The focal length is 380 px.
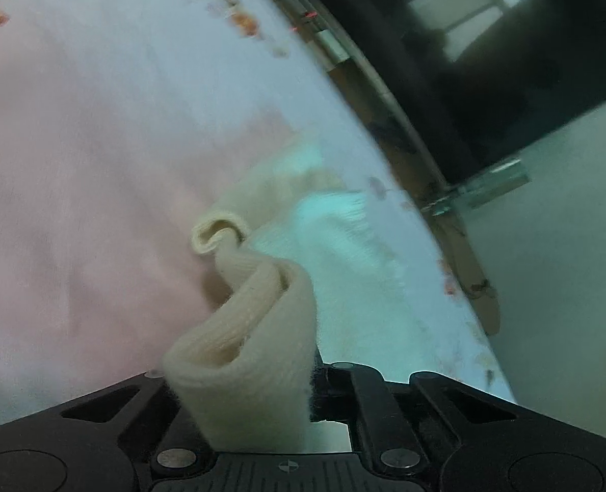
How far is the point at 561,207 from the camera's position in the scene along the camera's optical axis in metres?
1.002

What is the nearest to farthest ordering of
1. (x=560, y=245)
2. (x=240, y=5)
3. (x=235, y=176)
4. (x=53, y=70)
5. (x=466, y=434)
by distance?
(x=466, y=434), (x=53, y=70), (x=235, y=176), (x=240, y=5), (x=560, y=245)

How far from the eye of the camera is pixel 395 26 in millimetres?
759

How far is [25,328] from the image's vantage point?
78 millimetres

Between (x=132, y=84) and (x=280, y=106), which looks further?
(x=280, y=106)

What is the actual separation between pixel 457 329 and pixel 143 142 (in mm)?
372

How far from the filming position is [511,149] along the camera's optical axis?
0.776 m

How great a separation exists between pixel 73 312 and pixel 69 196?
3.9 cm

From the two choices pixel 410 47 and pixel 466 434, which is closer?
pixel 466 434

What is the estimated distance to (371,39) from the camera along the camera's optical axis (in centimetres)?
79.3

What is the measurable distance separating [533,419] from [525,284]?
128.8 cm

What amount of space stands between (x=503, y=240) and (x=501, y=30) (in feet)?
2.194

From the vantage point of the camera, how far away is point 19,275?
0.269ft

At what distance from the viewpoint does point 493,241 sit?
3.688 ft

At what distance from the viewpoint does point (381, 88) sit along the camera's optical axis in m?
0.837

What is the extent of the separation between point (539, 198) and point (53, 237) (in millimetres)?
1240

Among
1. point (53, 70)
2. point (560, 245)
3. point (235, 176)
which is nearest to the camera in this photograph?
point (53, 70)

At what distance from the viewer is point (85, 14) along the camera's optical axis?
5.53 inches

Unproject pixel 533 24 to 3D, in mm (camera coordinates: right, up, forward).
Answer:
(523, 502, 634)

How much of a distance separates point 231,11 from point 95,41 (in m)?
0.181

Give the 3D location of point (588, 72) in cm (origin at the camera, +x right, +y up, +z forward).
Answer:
(65.6, 40.2, 62.0)

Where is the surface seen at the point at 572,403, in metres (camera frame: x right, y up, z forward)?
(1.156, -0.657, 1.223)

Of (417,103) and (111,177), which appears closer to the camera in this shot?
(111,177)
